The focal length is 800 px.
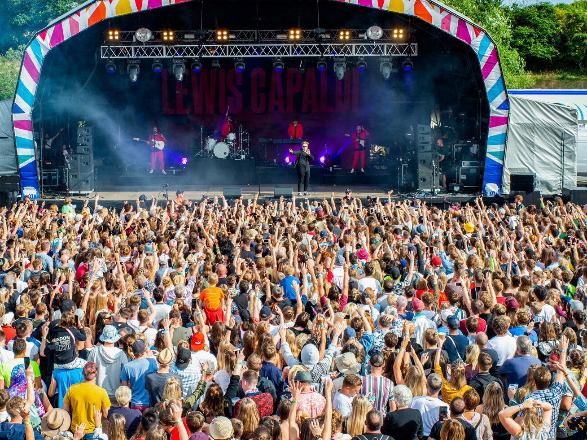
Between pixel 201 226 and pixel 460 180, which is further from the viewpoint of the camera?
pixel 460 180

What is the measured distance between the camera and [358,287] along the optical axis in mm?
7218

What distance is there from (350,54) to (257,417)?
1357cm

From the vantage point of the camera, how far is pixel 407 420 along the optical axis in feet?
15.5

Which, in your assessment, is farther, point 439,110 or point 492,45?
point 439,110

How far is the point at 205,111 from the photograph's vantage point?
2076 cm

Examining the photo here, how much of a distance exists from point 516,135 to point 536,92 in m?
7.89

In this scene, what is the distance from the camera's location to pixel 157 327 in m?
6.50

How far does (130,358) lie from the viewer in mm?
5592

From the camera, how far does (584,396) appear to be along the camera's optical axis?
5.19m

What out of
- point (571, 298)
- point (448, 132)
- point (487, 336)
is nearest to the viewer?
point (487, 336)

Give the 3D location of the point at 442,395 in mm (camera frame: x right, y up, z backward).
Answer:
(948, -1118, -5197)

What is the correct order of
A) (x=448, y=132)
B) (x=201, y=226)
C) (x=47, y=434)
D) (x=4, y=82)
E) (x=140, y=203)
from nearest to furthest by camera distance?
1. (x=47, y=434)
2. (x=201, y=226)
3. (x=140, y=203)
4. (x=448, y=132)
5. (x=4, y=82)

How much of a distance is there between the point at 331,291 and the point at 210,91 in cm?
1439

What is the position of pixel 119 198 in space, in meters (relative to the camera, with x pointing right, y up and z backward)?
(-3.74, 0.45, -16.83)

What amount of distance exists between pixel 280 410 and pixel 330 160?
1676 centimetres

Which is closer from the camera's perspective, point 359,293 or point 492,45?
point 359,293

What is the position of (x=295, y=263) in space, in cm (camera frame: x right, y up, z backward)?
(1, -47, -871)

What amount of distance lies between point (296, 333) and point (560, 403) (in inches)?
77.0

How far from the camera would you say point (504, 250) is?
31.1 feet

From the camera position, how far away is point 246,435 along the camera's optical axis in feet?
14.6

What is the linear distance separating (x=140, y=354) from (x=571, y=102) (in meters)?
24.3

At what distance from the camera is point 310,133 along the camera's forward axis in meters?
21.3
